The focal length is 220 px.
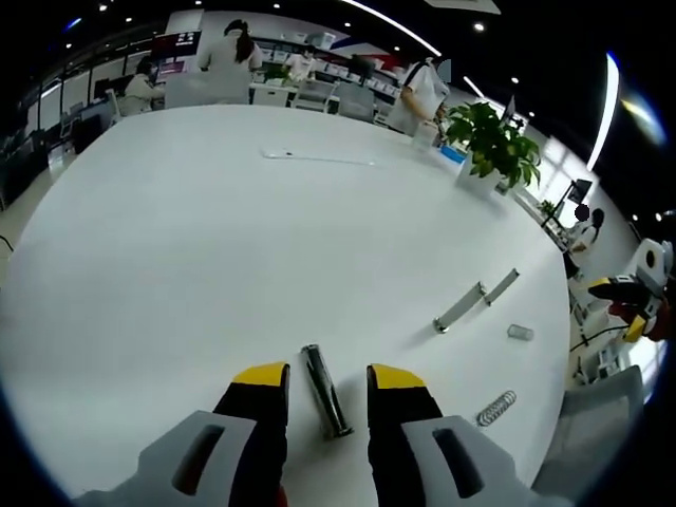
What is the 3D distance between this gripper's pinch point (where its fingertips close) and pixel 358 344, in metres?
0.036

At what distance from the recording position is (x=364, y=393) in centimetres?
12.3

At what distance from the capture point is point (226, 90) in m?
0.748

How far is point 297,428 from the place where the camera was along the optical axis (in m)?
0.098

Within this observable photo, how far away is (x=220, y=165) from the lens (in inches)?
10.52

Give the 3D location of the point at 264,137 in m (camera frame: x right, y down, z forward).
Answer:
(-0.139, -0.256, 0.392)

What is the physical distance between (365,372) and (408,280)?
4.23 inches

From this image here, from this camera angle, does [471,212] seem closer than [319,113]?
Yes

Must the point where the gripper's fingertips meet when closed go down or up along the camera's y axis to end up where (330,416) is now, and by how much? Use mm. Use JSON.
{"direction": "down", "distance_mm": 25}

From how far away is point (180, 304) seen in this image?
0.412ft

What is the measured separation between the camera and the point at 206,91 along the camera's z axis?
2.206 ft

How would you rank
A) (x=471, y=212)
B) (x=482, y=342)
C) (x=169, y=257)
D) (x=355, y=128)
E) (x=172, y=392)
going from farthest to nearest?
(x=355, y=128)
(x=471, y=212)
(x=482, y=342)
(x=169, y=257)
(x=172, y=392)

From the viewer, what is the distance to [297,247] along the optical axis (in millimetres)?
198

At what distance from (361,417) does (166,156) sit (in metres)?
0.415

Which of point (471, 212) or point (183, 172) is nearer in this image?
point (183, 172)

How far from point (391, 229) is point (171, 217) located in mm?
249

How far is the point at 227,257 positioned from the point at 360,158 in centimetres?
38.1

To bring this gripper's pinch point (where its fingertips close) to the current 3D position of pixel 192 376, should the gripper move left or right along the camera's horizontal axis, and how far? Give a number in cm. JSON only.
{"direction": "left", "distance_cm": 8.4}

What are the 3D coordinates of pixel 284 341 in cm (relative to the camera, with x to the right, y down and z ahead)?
(-3.1, 5.0, 13.4)

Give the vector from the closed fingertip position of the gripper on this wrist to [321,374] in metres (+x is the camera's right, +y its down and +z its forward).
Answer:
(-0.010, 0.006, 0.002)

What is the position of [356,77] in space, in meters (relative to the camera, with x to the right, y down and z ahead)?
(0.558, -4.328, 3.868)

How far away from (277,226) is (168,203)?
0.129m

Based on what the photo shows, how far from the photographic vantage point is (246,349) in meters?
0.123

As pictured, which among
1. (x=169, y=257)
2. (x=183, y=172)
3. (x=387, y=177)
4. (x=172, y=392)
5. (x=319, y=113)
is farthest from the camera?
(x=319, y=113)

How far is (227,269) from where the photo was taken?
158mm

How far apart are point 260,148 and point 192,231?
24.5 cm

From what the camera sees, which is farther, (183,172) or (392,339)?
(183,172)
